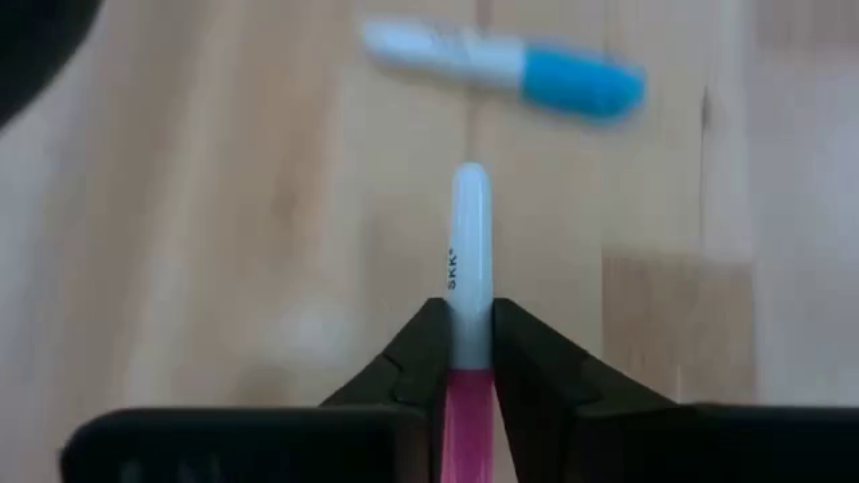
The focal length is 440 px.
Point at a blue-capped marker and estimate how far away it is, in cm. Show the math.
Location: (568, 81)
Edge pixels: (362, 32), (642, 99)
Size in the image = √((642 − 362)² + (99 − 32)²) = 288 px
Real size ≈ 9.0 cm
Depth = focal length × real size / size in the image = 440 × 9.0 / 288 = 13.8 cm
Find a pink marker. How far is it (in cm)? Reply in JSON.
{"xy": [466, 456], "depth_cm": 10.0}
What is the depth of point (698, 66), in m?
0.14
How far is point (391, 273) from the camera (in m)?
0.13
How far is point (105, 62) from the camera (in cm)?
13.9
